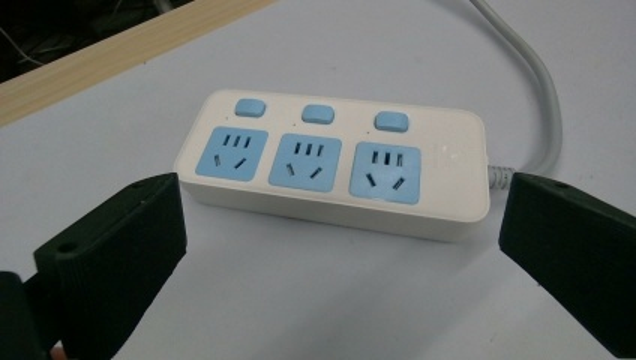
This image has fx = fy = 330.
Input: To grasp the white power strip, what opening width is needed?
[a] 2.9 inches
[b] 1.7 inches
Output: [a] 2.9 inches
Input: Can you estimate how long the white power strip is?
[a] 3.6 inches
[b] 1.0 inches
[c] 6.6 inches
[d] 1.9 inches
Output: [c] 6.6 inches
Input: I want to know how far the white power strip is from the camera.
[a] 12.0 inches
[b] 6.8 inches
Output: [b] 6.8 inches
